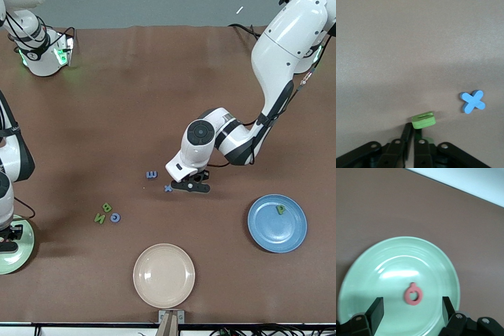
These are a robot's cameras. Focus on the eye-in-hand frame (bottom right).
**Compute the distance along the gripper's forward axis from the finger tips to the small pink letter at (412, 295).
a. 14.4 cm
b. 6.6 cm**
b. 6.6 cm

